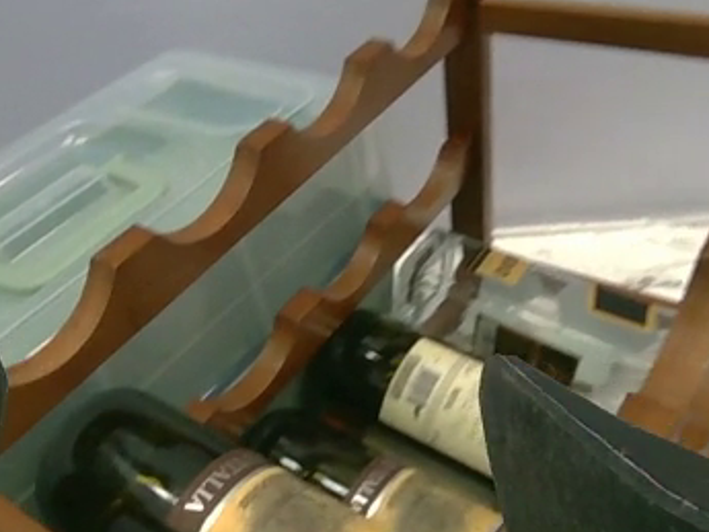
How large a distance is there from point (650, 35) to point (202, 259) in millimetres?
288

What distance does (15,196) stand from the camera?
47.0cm

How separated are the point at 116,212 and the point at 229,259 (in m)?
0.07

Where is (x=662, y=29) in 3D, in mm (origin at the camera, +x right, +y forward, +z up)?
(171, 467, 132)

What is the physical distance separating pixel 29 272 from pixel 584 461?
0.37 m

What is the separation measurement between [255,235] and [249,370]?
0.08m

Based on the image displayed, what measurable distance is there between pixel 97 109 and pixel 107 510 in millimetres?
316

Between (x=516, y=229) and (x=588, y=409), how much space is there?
63.4 cm

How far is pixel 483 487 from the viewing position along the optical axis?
47.6cm

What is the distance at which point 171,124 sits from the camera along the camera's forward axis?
52.0 centimetres

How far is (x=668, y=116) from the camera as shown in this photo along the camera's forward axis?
67.7 centimetres

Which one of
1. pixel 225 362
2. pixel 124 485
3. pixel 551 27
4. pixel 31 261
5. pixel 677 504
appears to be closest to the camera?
pixel 677 504

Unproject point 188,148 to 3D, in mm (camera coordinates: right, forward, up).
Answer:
(-103, 491, 72)

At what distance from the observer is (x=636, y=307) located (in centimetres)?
53.7

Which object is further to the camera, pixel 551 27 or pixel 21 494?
pixel 551 27

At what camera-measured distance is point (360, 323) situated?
0.52m

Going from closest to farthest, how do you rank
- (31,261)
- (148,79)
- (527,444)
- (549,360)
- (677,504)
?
(677,504) → (527,444) → (31,261) → (549,360) → (148,79)

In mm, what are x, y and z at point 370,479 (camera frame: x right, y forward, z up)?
(8, 434, -115)

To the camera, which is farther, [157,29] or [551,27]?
[157,29]

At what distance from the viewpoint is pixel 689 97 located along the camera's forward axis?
0.67 meters

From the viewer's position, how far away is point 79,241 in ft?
1.41

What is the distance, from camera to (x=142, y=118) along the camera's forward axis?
534 mm
